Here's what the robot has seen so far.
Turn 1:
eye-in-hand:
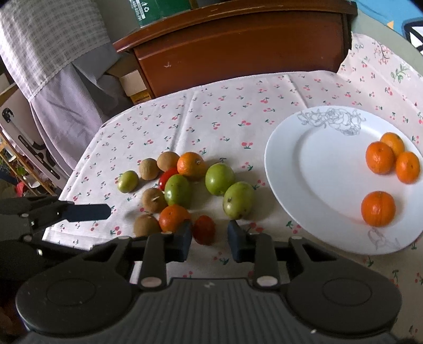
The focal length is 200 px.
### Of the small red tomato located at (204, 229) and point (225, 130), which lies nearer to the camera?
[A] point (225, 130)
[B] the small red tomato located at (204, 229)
B

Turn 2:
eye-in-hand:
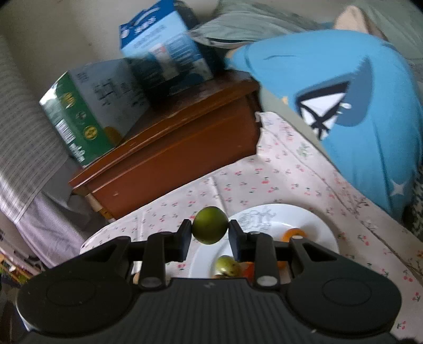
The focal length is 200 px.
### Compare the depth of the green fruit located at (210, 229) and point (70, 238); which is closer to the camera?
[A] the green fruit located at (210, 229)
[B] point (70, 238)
A

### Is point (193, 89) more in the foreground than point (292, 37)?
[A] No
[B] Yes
A

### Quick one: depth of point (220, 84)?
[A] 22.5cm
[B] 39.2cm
B

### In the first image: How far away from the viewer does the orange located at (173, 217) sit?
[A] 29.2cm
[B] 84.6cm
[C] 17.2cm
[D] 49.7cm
C

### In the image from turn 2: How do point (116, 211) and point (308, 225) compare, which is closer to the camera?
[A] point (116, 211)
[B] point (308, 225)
B

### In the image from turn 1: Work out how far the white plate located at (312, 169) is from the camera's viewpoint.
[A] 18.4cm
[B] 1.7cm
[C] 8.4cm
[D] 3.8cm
A

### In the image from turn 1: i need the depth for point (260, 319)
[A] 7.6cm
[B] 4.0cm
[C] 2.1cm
B

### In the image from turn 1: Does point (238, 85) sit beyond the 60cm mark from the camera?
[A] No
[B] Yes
A

